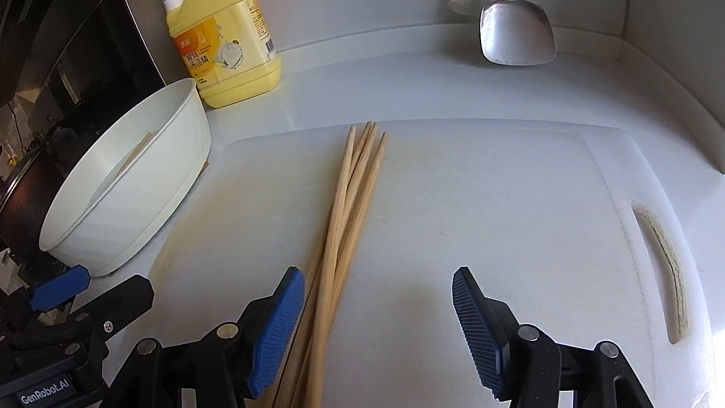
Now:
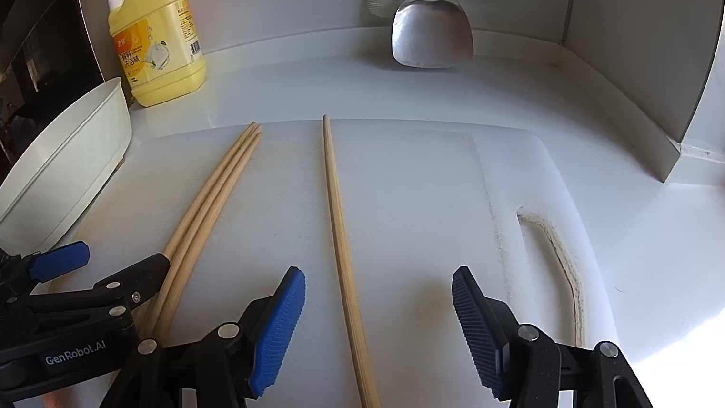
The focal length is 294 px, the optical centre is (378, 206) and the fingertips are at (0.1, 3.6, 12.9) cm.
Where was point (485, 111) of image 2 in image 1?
[578, 109]
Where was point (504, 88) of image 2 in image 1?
[586, 86]
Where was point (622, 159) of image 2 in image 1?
[690, 152]
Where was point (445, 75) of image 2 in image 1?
[531, 72]
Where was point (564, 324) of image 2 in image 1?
[670, 299]
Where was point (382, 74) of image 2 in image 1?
[470, 71]
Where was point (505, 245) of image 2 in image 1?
[629, 234]
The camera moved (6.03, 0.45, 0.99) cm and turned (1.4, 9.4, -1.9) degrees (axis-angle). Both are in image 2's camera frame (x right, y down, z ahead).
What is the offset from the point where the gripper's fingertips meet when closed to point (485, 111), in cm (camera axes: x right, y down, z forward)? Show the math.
In image 1: (578, 109)
Lens distortion: too large to triangulate
Depth ≈ 24.8 cm
Right of the camera ≈ 9.8 cm
Down from the camera ≈ -8.8 cm
Offset = (right, down, depth) - fingertips = (9.8, -8.8, 24.8) - (0.1, 3.6, 12.9) = (9.7, -12.4, 11.9) cm
If I closed now, would that point be between the fingertips? no
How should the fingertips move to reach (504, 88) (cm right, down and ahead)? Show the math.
In image 1: (586, 86)
Lens distortion: too large to triangulate
Depth ≈ 28.4 cm
Right of the camera ≈ 13.8 cm
Down from the camera ≈ -13.0 cm
Offset = (right, down, depth) - fingertips = (13.8, -13.0, 28.4) - (0.1, 3.6, 12.9) = (13.7, -16.6, 15.5) cm
If I closed now, would that point be between the fingertips? no
